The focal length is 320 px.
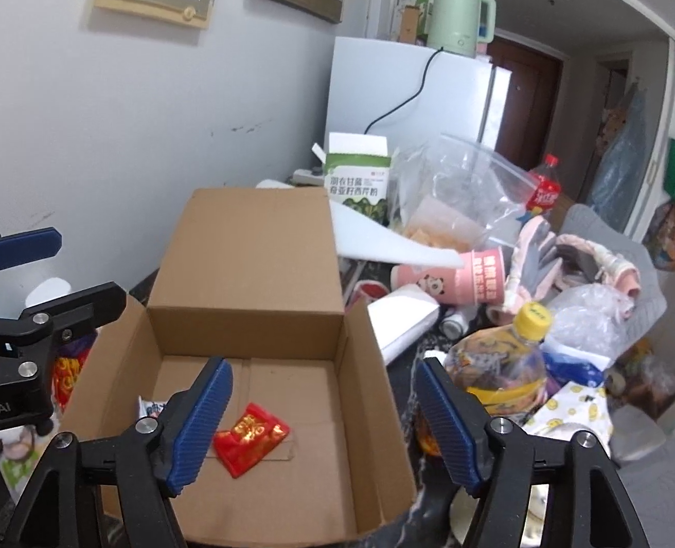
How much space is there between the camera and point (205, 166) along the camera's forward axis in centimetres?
57.9

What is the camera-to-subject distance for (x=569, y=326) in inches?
14.76

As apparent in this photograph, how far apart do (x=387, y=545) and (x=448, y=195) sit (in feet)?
1.66

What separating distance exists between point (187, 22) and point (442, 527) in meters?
0.76

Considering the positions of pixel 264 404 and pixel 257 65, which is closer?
pixel 264 404

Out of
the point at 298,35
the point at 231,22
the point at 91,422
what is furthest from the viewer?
the point at 298,35

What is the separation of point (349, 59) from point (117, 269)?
79.6 centimetres

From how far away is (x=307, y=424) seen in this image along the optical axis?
0.32 metres

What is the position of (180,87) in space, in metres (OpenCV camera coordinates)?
(-0.267, -0.326, 0.430)

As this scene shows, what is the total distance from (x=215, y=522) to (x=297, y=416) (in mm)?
153

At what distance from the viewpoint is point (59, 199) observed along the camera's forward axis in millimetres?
293

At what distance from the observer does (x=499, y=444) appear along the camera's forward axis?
69mm

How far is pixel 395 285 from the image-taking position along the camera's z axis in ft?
1.61

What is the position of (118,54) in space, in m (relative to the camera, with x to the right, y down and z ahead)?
(-0.304, -0.314, 0.285)

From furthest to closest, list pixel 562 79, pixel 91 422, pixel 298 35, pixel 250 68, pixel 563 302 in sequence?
pixel 562 79 → pixel 298 35 → pixel 250 68 → pixel 563 302 → pixel 91 422

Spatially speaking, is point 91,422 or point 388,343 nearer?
point 91,422

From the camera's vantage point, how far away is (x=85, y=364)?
0.20 m

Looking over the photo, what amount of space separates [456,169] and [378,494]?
1.524ft

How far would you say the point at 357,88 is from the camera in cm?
79.9

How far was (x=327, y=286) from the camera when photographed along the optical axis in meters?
0.38

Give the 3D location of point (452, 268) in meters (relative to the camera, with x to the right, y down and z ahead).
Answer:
(0.164, -0.008, 0.431)

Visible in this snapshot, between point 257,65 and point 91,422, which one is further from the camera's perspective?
point 257,65

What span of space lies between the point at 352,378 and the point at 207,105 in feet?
1.79
